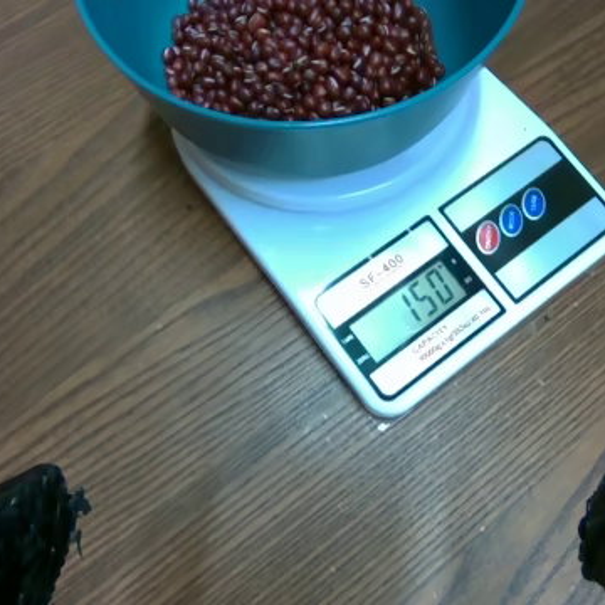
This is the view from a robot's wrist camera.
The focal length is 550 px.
How far is the bowl seen at (303, 152) from the end of the gripper fingers, in cm? 12.9 cm
In which lateral direction, left or right, does the scale seen at (538, 252) sit relative to the gripper? right
Estimate the gripper-frame move that brings the fingertips to the beans seen at (303, 49). (Unit: cm) left: 1.5 cm; up: 6.7 cm; forward: 18.5 cm
How much further along its pointing direction must the tool tip go to reach the level of the scale seen at (538, 252), in cm? 16.3 cm
